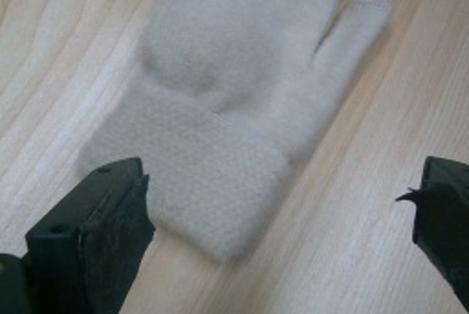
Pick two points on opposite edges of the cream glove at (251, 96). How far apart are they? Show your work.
True span ≈ 8.7 cm
Edge pixels: (144, 32), (318, 136)
Apparent span = √((318 - 144)² + (136 - 32)²) = 203 px
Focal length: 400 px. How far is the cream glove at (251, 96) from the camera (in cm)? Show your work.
Depth = focal length × true span / apparent span = 400 × 8.7 / 203 = 17.1 cm
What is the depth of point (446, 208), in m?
0.093
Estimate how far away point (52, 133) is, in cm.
16.7
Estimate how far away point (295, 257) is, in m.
0.168
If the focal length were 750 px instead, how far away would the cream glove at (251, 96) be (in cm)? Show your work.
Depth = focal length × true span / apparent span = 750 × 8.7 / 203 = 32.1 cm
